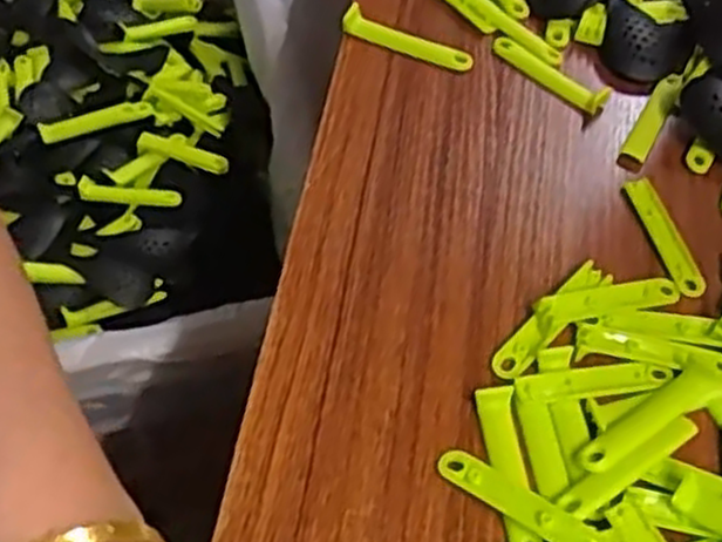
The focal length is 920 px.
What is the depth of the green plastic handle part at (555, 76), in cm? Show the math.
Edges: (492, 48), (605, 105)
Actual size ≈ 7.4 cm
Size in pixels = √((605 − 492)² + (105 − 48)²) = 127 px
Depth = focal length × actual size / size in pixels = 920 × 7.4 / 127 = 53.6 cm
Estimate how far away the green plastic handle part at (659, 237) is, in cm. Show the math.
Edges: (633, 179), (697, 297)
Actual size ≈ 6.9 cm
Size in pixels = √((697 − 633)² + (297 − 179)²) = 134 px
Depth = focal length × actual size / size in pixels = 920 × 6.9 / 134 = 47.4 cm
